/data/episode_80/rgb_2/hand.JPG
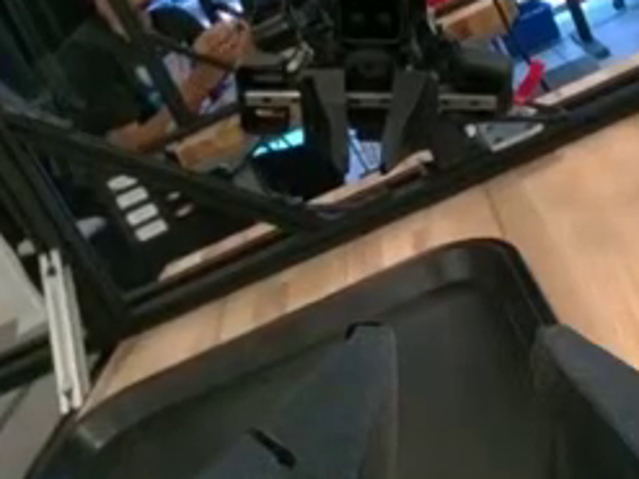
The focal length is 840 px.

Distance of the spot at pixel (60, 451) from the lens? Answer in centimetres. approx. 62.2 cm
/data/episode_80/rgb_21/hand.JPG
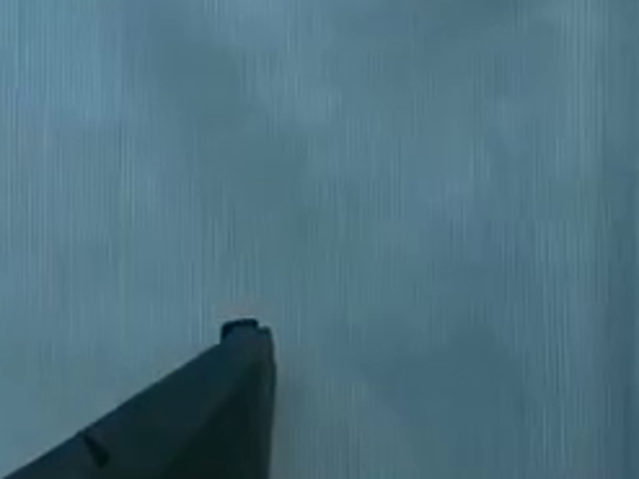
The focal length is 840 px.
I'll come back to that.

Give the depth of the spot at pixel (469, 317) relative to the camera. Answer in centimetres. approx. 11.0 cm
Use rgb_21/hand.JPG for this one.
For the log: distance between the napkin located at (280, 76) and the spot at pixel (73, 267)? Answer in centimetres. approx. 4.3 cm
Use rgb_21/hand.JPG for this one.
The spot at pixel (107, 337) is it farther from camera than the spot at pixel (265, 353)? yes
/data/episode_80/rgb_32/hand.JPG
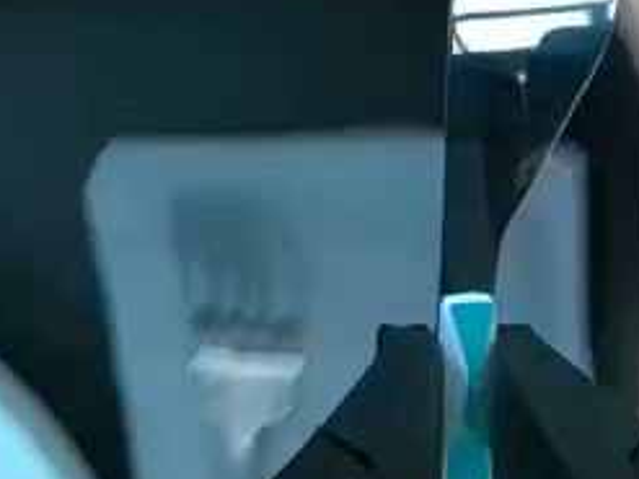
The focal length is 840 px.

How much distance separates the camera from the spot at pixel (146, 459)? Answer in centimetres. approx. 23.4 cm
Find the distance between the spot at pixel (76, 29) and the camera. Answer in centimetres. approx. 21.1 cm
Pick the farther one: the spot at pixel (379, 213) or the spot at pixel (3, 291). the spot at pixel (3, 291)
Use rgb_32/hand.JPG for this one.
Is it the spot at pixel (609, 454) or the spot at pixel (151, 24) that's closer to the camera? the spot at pixel (609, 454)
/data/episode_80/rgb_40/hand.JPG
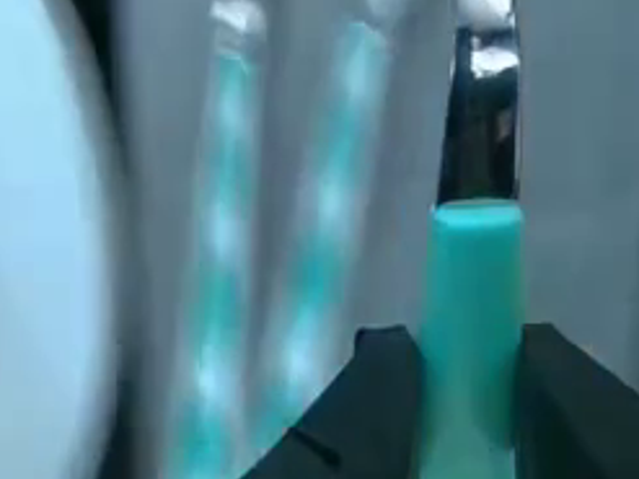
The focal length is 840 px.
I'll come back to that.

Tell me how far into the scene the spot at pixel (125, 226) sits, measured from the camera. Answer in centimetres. approx. 20.4 cm
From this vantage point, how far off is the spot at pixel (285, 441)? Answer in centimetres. approx. 7.4 cm
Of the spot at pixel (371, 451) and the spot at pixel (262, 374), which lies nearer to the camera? the spot at pixel (371, 451)
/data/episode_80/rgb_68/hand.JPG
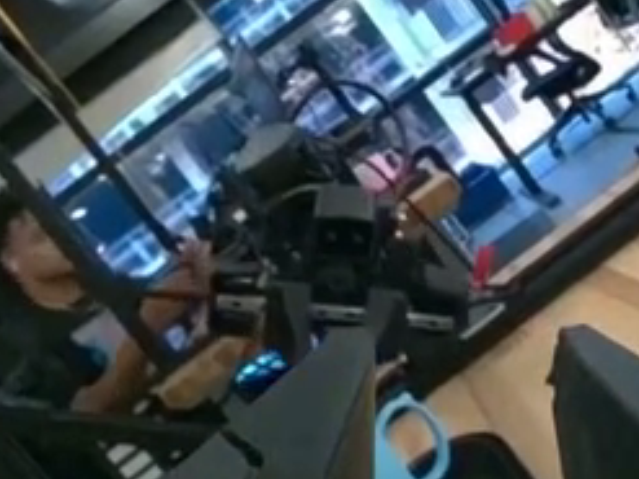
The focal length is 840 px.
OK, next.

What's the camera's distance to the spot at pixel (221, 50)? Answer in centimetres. approx. 414.7 cm
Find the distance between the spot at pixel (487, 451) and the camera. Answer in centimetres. approx. 55.4 cm
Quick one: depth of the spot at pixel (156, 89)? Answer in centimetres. approx. 415.7 cm
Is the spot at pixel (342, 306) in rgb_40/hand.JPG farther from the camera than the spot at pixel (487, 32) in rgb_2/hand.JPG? no
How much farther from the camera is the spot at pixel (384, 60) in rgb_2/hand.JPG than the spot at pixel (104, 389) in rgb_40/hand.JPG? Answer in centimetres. 34.9 cm
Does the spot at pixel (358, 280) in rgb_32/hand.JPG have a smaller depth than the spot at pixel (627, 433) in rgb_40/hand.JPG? no
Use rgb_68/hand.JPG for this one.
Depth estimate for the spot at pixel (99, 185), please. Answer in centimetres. approx. 377.9 cm
